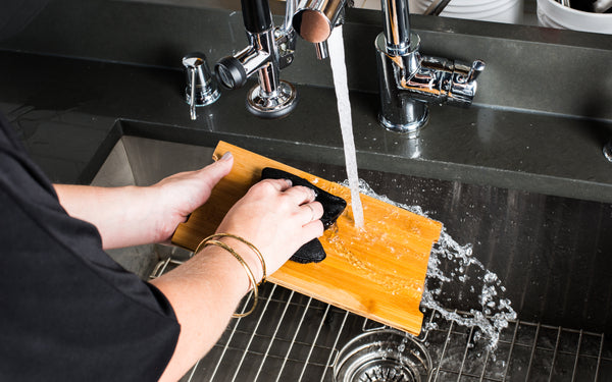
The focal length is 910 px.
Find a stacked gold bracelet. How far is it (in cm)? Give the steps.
Pixel: (241, 262)
Opposite edges: (217, 233), (258, 298)
Apparent size = √((258 − 217)² + (298 − 233)²) = 77 px
Physical size ≈ 7.0 cm
Depth = focal length × physical size ÷ apparent size = 910 × 7.0 ÷ 77 = 82.7 cm
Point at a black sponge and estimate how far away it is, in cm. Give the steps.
Pixel: (327, 217)
Opposite edges: (298, 176), (325, 256)
Apparent size = √((325 − 298)² + (256 − 176)²) = 84 px
Physical size ≈ 8.4 cm
Depth = focal length × physical size ÷ apparent size = 910 × 8.4 ÷ 84 = 91.0 cm
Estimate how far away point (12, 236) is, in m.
0.63
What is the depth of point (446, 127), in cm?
100.8
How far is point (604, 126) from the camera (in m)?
0.99
